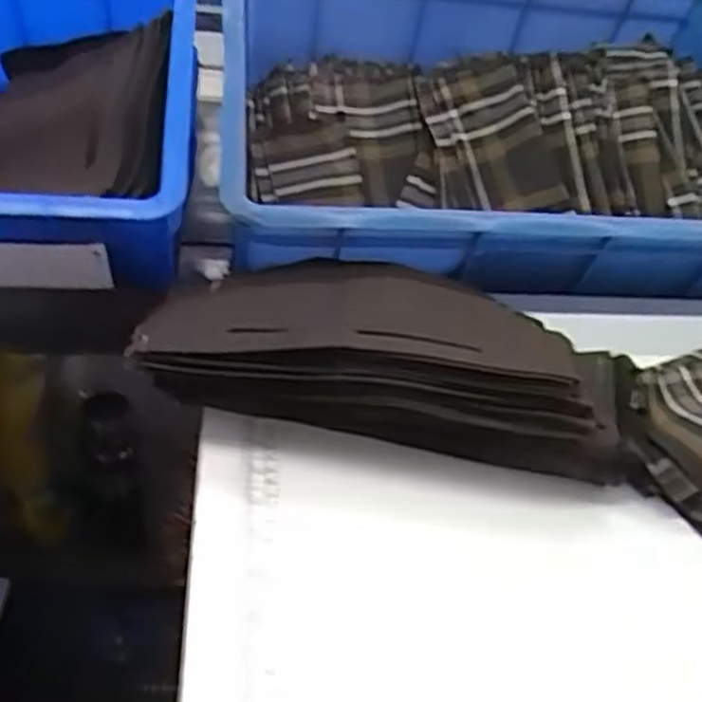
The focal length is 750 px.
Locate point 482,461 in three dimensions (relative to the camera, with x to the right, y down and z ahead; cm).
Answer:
(8.1, 6.8, 46.1)

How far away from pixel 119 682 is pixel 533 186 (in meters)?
0.838

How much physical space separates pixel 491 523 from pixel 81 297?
36.5 centimetres

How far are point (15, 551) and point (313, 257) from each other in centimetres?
61.0

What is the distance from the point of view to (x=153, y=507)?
92.1 centimetres

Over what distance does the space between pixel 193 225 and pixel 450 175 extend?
287mm

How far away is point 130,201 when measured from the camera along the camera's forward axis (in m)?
0.548

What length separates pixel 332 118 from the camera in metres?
0.710

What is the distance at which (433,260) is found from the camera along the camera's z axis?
24.63 inches

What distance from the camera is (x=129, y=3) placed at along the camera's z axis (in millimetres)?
744

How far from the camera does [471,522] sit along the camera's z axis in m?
0.444

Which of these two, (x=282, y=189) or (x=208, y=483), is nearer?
(x=208, y=483)

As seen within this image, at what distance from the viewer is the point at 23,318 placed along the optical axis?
2.020 ft

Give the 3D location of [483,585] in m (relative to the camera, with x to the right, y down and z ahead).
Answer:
(0.074, 0.131, 0.418)

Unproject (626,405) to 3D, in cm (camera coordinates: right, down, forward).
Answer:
(17.1, 3.4, 46.4)

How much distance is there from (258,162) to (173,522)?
1.536ft

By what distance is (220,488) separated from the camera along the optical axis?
1.395ft

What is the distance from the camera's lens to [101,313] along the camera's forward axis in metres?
0.608

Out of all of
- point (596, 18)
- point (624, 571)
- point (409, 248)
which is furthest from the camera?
point (596, 18)

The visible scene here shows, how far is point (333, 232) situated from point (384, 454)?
0.207 metres

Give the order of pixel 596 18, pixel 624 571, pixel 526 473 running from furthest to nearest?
pixel 596 18
pixel 526 473
pixel 624 571

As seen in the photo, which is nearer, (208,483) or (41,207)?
(208,483)

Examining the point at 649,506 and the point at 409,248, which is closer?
the point at 649,506
